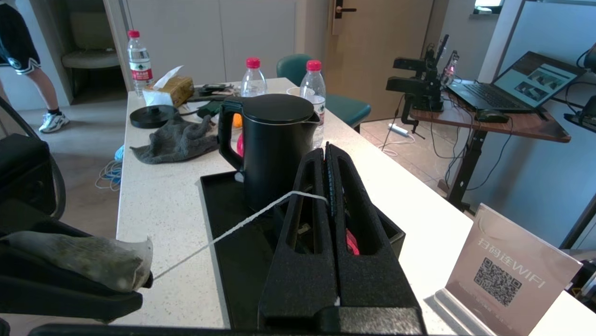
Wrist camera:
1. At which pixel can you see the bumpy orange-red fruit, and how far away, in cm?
I can't find the bumpy orange-red fruit in this picture.
